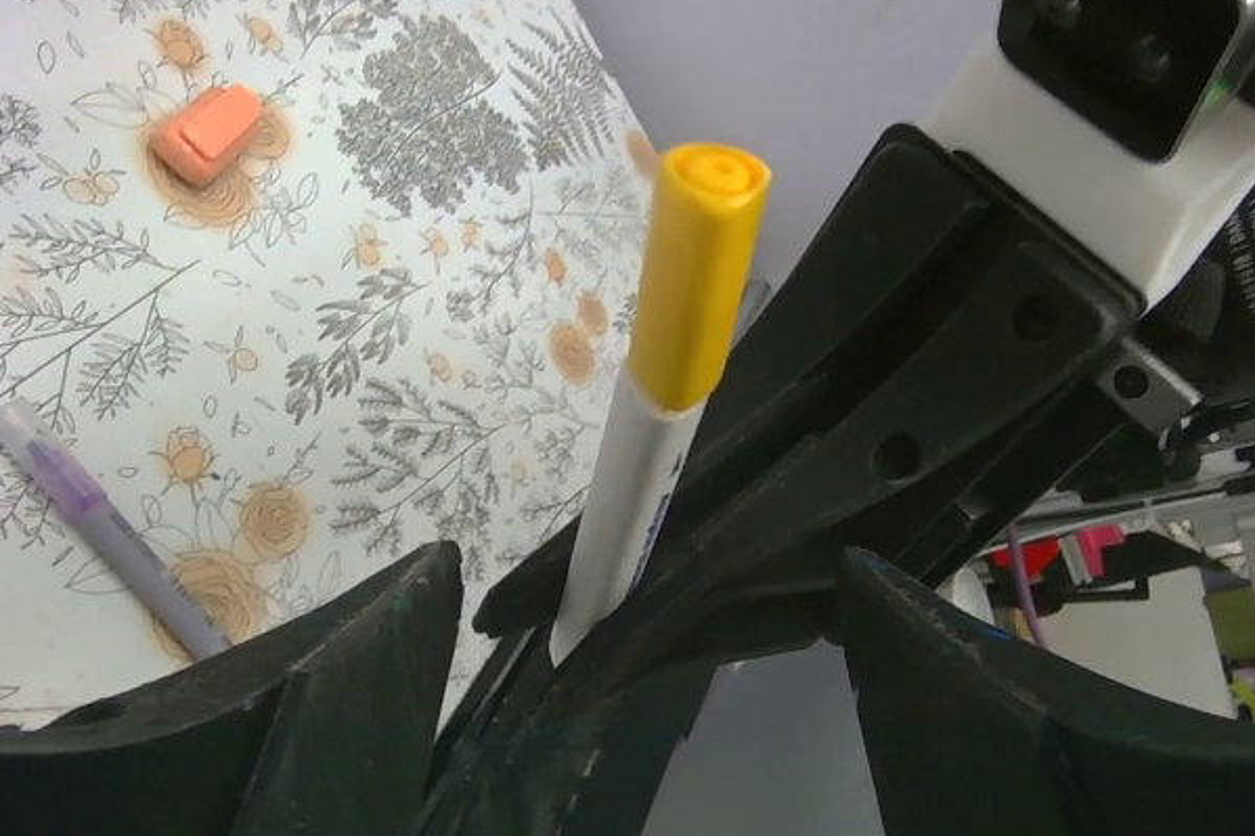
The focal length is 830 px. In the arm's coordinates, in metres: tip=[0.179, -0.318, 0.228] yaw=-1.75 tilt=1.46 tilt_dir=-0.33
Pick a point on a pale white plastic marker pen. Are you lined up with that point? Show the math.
Pale white plastic marker pen: pixel (709, 195)
Spot straight below the gripper: (646, 563)
Gap right in the picture ~ -0.061 m (measured parallel to the ground, though from here the point appears right of the landing spot)
Gap up in the picture ~ 0.006 m
Picture right, in the arm's axes = (cos(yaw), sin(yaw)) = (cos(-1.75), sin(-1.75)) = (-0.178, -0.984)
Picture up, in the arm's axes = (-sin(yaw), cos(yaw)) = (0.984, -0.178)
Move = gap right * picture right + gap up * picture up = -0.061 * (-0.178, -0.984) + 0.006 * (0.984, -0.178) = (0.017, 0.059) m
Target = tip + move = (0.179, -0.318) + (0.017, 0.059) = (0.196, -0.259) m
Length of the move = sqrt(0.017**2 + 0.059**2) = 0.061 m
Lined up (within 0.02 m)? 0.061 >= 0.02, so no
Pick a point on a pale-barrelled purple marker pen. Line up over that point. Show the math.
Pale-barrelled purple marker pen: pixel (38, 451)
Spot straight below the gripper: (646, 563)
Gap right in the picture ~ -0.049 m
Gap up in the picture ~ 0.065 m
Picture right, in the arm's axes = (cos(yaw), sin(yaw)) = (cos(-1.75), sin(-1.75)) = (-0.178, -0.984)
Picture up, in the arm's axes = (-sin(yaw), cos(yaw)) = (0.984, -0.178)
Move = gap right * picture right + gap up * picture up = -0.049 * (-0.178, -0.984) + 0.065 * (0.984, -0.178) = (0.073, 0.037) m
Target = tip + move = (0.179, -0.318) + (0.073, 0.037) = (0.252, -0.281) m
Length of the move = sqrt(0.073**2 + 0.037**2) = 0.082 m
Lined up before the move (within 0.02 m)? 0.082 >= 0.02, so no
